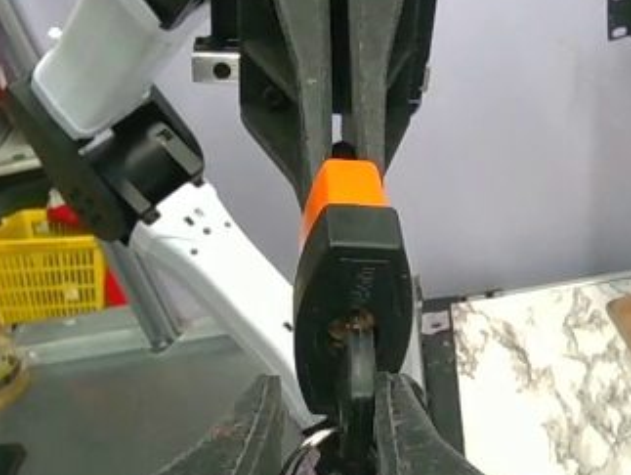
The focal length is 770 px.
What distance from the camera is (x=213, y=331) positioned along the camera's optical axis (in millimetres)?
883

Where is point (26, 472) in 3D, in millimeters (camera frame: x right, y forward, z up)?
(-295, 787, -240)

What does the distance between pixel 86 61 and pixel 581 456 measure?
1.619 ft

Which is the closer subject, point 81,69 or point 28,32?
point 81,69

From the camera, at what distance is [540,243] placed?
0.835 m

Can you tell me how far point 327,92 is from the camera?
200 mm

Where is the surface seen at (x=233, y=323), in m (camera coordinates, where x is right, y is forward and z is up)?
(-0.058, 0.555, -0.062)

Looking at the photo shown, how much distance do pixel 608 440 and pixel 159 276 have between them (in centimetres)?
50.4

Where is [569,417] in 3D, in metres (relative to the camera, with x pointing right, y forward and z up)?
(0.229, 0.670, -0.162)

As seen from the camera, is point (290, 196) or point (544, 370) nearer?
point (544, 370)

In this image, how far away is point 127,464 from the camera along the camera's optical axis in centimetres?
76.1

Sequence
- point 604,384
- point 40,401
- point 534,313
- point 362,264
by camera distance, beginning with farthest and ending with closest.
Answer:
point 40,401 → point 534,313 → point 604,384 → point 362,264

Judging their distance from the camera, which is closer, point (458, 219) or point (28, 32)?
point (28, 32)

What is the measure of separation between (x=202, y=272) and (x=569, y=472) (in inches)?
13.78

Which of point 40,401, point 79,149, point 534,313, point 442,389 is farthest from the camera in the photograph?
point 40,401

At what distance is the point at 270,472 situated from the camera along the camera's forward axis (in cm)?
9.4

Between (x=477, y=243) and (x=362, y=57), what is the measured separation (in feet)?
2.177

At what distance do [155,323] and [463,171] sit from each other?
1.255 ft

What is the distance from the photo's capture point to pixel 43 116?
20.77 inches

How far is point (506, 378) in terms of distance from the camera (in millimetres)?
727

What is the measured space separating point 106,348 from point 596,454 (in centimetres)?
56.6

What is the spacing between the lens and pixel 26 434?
83.1cm

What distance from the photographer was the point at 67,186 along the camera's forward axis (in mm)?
563
